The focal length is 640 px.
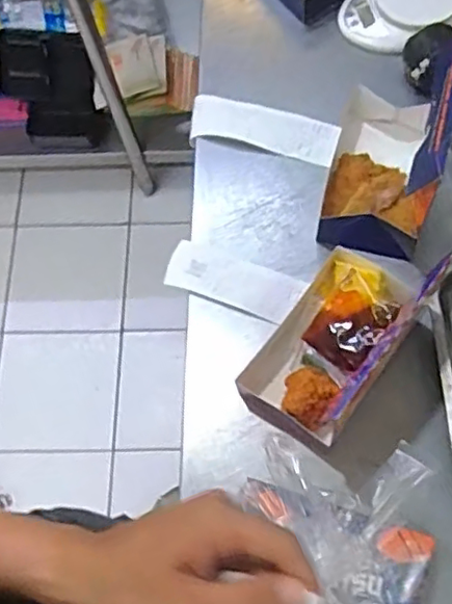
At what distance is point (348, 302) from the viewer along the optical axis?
61.7 centimetres

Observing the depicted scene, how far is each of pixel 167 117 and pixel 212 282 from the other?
3.319ft

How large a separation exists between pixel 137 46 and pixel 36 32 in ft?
0.766

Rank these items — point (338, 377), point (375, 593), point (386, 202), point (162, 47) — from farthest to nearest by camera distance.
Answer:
1. point (162, 47)
2. point (386, 202)
3. point (338, 377)
4. point (375, 593)

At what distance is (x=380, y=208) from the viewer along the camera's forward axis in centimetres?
70.4

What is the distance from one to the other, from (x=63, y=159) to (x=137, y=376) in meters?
0.587

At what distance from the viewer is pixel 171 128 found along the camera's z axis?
1646mm

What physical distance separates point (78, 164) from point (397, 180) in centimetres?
118.5

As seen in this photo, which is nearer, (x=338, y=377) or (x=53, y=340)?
(x=338, y=377)

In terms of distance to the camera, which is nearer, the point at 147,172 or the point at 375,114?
the point at 375,114

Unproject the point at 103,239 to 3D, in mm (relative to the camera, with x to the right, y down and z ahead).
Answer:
(-326, -162, 1776)

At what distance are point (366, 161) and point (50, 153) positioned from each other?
116.6 cm

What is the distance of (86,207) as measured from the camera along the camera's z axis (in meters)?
1.767

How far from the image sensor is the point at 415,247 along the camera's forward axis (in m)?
0.669

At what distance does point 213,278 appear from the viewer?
2.371ft

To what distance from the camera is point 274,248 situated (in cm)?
73.0

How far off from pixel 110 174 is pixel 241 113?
1.006 metres

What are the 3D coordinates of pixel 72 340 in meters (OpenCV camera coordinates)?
(-0.388, 0.102, 1.660)

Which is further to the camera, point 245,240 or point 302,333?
point 245,240

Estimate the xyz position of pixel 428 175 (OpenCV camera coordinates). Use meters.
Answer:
(0.183, -0.113, 0.577)

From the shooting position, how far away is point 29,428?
1.618m

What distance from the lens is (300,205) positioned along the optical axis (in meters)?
0.738

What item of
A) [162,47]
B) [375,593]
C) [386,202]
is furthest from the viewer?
[162,47]
